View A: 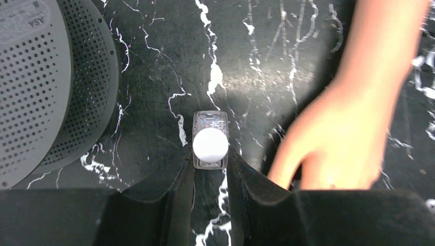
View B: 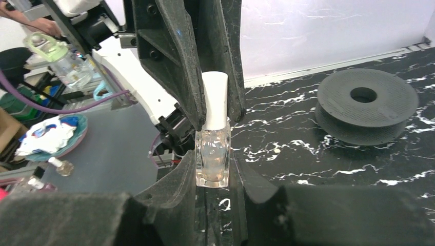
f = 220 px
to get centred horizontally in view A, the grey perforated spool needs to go right.
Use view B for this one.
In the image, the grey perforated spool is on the right.
